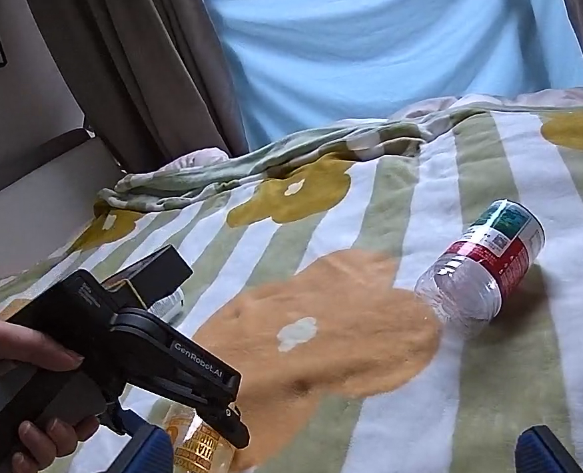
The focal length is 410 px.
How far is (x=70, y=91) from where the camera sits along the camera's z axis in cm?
132.0

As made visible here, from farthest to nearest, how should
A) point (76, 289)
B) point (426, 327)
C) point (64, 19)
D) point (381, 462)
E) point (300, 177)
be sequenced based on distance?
1. point (64, 19)
2. point (300, 177)
3. point (426, 327)
4. point (381, 462)
5. point (76, 289)

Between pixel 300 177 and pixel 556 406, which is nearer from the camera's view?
pixel 556 406

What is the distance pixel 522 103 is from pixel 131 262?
87.3 centimetres

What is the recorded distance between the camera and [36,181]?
111.8 cm

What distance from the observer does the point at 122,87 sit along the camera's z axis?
4.234 ft

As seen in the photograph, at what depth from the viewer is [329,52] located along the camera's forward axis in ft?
3.926

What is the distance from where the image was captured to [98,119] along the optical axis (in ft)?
4.390

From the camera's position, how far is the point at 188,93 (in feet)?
3.870

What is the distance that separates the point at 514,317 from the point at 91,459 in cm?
40.3

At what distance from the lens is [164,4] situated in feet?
3.571

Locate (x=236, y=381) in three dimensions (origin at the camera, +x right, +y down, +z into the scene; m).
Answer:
(-0.035, 0.087, 0.238)

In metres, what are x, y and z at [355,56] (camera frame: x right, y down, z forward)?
(0.178, -0.565, 1.173)

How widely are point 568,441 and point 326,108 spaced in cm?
123.5

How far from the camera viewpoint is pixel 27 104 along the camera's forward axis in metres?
1.230

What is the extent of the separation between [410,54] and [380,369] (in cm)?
108.3

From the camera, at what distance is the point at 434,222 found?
0.477m

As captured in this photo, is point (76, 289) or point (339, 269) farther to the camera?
point (339, 269)

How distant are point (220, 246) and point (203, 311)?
180mm

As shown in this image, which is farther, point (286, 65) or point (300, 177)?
point (286, 65)

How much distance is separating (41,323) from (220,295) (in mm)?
342

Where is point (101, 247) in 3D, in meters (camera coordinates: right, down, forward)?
(-0.433, 0.008, 0.867)

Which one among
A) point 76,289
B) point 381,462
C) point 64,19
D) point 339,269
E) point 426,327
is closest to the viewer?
point 76,289
